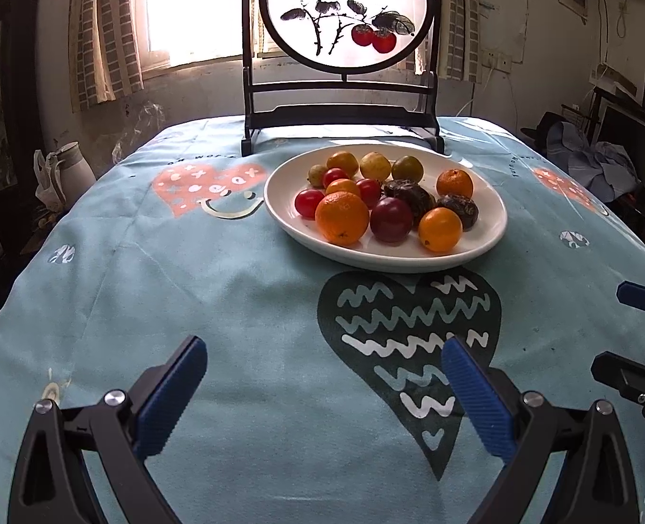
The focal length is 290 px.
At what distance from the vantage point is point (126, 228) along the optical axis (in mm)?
265

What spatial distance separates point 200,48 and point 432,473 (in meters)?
1.262

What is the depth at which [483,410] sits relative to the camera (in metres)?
0.074

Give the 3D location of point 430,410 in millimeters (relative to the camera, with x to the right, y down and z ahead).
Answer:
(64, 89, 150)

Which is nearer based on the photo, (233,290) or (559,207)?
(233,290)

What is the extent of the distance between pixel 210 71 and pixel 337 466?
3.952ft

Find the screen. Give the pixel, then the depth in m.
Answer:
(347, 9), 0.360 m

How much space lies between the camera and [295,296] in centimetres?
21.6

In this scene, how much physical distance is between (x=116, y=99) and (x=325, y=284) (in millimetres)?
1161

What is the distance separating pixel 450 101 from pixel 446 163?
92.2 cm

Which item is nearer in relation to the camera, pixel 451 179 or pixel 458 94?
pixel 451 179

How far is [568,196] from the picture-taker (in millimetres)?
343

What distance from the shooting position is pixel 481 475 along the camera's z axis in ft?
0.368

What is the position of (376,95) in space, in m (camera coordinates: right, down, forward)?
(0.218, -0.665, 1.022)

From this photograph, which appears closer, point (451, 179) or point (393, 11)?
point (451, 179)

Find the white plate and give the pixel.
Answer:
(490, 238)

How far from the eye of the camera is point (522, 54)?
858 mm

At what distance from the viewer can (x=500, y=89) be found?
3.207 feet

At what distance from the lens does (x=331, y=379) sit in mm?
168
